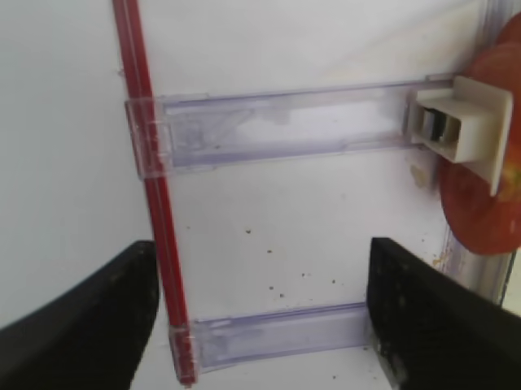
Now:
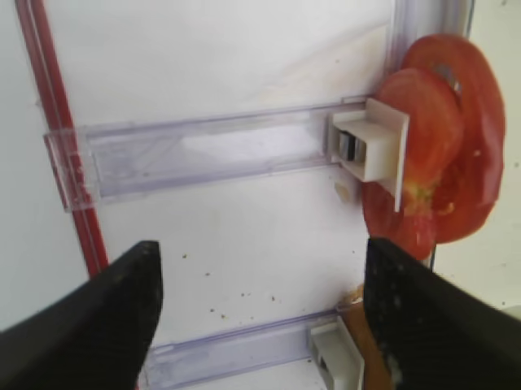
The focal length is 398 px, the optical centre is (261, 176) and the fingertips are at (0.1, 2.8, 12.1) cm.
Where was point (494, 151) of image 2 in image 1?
out of view
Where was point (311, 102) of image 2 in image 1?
[392, 79]
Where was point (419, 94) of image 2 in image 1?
out of view
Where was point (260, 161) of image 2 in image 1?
[334, 138]
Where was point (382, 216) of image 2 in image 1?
[465, 202]
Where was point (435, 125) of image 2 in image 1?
out of view
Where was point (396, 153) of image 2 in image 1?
[496, 131]
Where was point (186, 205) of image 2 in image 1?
[254, 180]
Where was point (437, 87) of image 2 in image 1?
out of view
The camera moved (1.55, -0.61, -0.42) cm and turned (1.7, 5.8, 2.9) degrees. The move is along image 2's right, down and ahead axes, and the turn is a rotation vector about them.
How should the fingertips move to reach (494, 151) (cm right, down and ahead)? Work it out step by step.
Match in image 1: out of view, so can't triangulate
Estimated depth: about 15.4 cm
Right of the camera = (x - centre x) * depth / focal length = (494 - 261) * 15.4 / 398 = 9.0 cm
Down from the camera = (y - centre y) * depth / focal length = (151 - 176) * 15.4 / 398 = -1.0 cm
From the fingertips = (right, down, depth) - fingertips = (9.0, -1.0, 15.4) - (0.1, 2.8, 12.1) = (8.9, -3.8, 3.3) cm
Between the fingers? no
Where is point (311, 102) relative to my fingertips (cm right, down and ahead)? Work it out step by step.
Match in image 1: (392, 79)
Lens distortion: small
Corrected for the turn = (392, 79) rotated by (-1.7, -5.8, -2.9) degrees = (343, 89)
Shift in x = 343 - 311 = 32 px
Pixels from centre = 343 - 261 = 82 px
Depth = (focal length * move right - pixels from centre * move ahead) / shift = (398 * 1.55 - 82 * (-0.42)) / 32 = (616.9 - (-34.44)) / 32 = 651.34 / 32 = 20.4 cm
Right of the camera = (x - centre x) * depth / focal length = (311 - 261) * 20.4 / 398 = 2.6 cm
Down from the camera = (y - centre y) * depth / focal length = (102 - 176) * 20.4 / 398 = -3.8 cm
From the fingertips = (right, down, depth) - fingertips = (2.6, -3.8, 20.4) - (0.1, 2.8, 12.1) = (2.5, -6.6, 8.3) cm
Between the fingers? no
